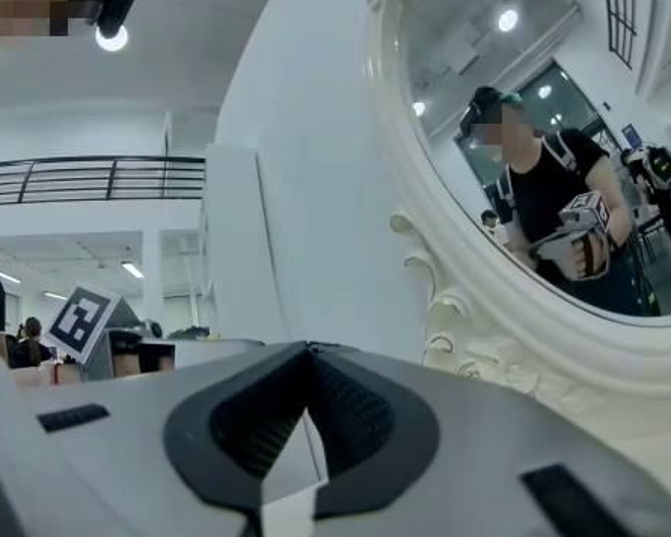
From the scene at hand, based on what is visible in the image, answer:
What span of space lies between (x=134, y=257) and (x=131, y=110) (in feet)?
9.908

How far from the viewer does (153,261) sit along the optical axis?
2.345 metres

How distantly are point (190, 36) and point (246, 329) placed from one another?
196.36 inches

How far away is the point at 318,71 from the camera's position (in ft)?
1.670

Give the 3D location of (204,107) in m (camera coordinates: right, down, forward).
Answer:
(-2.740, -3.327, 3.541)

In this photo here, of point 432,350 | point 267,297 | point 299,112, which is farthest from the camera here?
point 267,297

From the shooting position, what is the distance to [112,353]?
4.94 inches

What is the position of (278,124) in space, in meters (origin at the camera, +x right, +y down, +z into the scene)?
(-0.224, -0.577, 0.778)

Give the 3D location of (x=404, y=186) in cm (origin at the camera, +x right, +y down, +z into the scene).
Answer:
(9.6, -10.8, 29.1)

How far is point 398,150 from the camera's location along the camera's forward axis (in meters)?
0.285

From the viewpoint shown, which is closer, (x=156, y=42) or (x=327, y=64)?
(x=327, y=64)

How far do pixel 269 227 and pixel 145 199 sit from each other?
2.824 metres

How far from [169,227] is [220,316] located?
2603mm

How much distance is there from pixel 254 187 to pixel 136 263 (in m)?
3.802

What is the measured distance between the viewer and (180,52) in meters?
2.377

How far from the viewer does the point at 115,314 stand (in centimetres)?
13.7

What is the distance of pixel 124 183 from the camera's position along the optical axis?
236.4 centimetres

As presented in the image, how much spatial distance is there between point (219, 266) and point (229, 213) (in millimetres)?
239

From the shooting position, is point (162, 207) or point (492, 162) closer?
point (492, 162)

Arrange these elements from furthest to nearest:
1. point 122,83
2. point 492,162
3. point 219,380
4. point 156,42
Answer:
1. point 122,83
2. point 156,42
3. point 492,162
4. point 219,380

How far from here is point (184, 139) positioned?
333.9 centimetres

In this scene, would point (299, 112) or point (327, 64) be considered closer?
point (327, 64)

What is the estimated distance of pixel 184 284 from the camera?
156.24 inches
